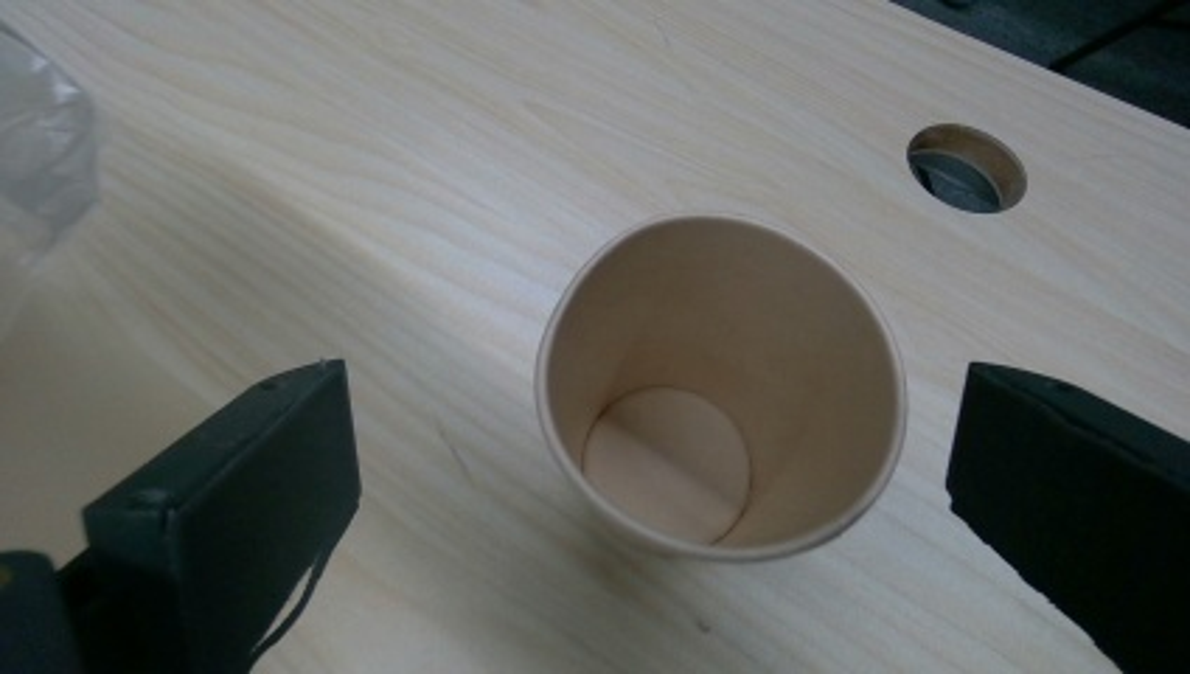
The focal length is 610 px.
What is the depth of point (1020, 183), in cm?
25.5
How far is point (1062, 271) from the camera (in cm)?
23.4
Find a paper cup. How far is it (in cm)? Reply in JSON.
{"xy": [722, 386], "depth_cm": 19.4}
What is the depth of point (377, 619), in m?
0.172
